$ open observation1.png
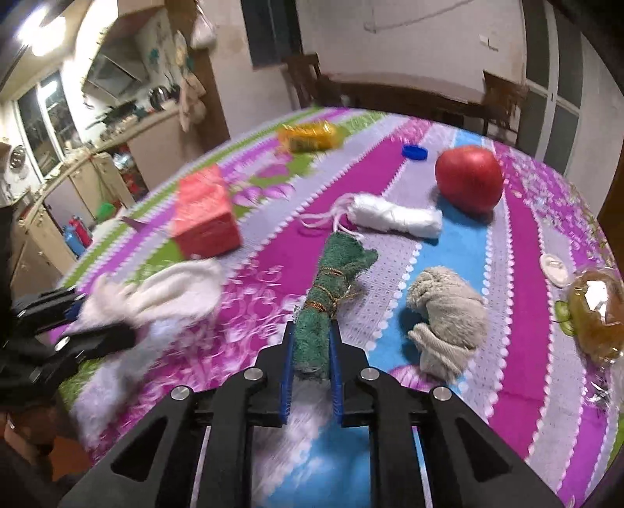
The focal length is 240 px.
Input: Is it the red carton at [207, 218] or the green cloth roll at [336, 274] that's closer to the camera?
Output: green cloth roll
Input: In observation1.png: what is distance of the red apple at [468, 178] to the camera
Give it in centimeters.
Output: 19.7
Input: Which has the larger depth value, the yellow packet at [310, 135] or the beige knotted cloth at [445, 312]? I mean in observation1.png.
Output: yellow packet
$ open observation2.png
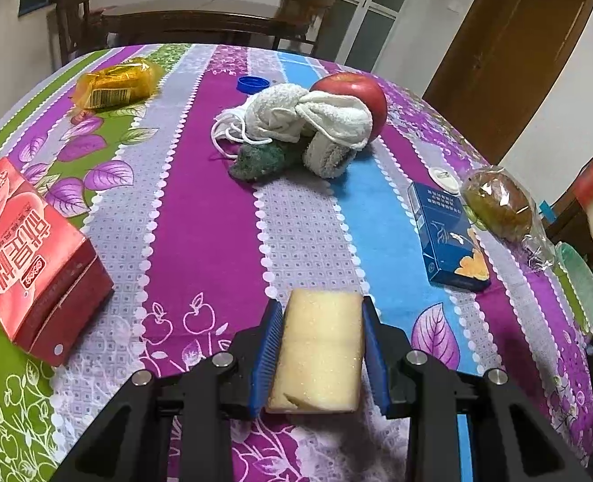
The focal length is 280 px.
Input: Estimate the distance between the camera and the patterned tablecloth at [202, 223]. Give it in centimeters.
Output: 15.6
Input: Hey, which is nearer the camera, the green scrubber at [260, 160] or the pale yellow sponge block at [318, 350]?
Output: pale yellow sponge block
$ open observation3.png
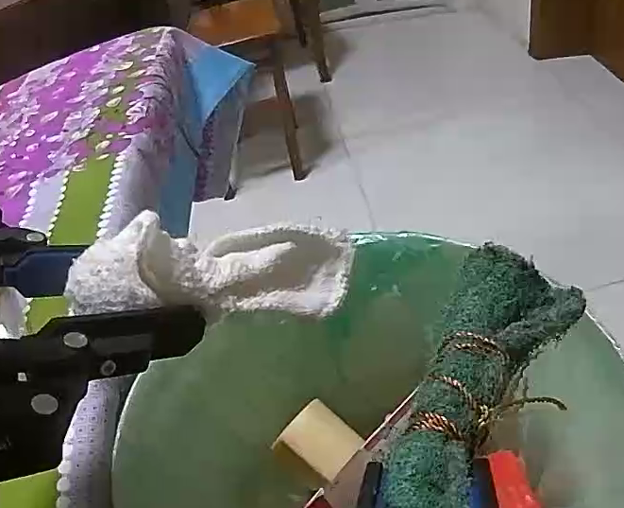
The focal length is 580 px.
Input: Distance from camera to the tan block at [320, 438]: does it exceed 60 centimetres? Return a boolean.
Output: false
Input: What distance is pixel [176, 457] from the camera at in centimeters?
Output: 31.0
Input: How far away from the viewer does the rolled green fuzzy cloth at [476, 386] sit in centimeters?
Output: 12.6
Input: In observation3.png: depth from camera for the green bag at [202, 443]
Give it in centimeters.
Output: 32.7
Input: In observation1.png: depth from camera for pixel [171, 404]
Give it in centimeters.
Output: 5.4
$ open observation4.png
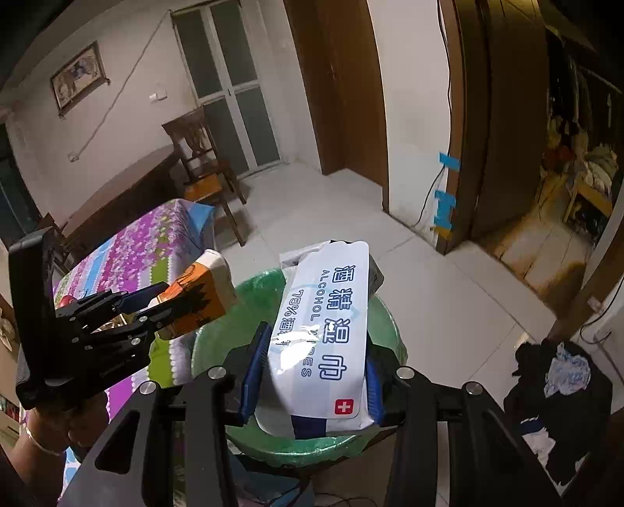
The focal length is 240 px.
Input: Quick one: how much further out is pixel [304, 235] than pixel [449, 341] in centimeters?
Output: 80.0
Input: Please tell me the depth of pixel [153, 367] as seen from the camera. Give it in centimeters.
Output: 24.9
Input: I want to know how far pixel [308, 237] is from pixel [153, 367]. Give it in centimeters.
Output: 158.3
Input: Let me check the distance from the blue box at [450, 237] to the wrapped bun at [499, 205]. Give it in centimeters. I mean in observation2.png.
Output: 10.4
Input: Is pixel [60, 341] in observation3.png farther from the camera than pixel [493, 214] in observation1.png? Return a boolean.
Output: false
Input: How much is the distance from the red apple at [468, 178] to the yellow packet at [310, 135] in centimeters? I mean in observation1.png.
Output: 26.4
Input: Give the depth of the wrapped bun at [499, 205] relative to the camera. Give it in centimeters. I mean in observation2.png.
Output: 22.5
